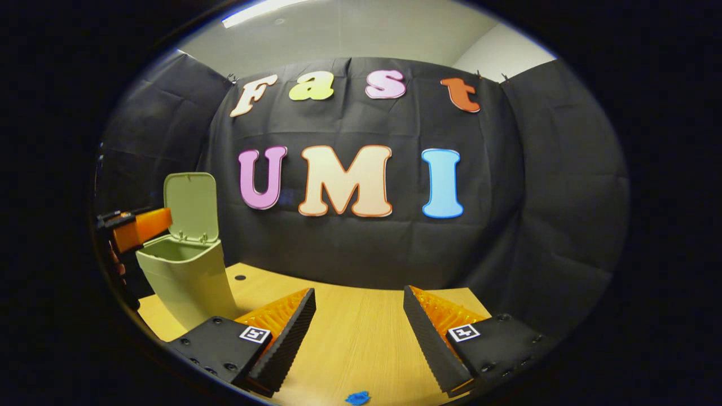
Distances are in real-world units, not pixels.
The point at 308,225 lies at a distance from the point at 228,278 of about 46 centimeters.
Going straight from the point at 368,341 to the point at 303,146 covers 81 centimeters.
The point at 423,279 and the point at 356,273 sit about 28 centimeters from each other.
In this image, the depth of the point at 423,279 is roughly 65 centimeters.
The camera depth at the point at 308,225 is 69 centimeters.
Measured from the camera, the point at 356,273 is 68 centimeters away.
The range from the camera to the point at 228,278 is 55 centimeters.
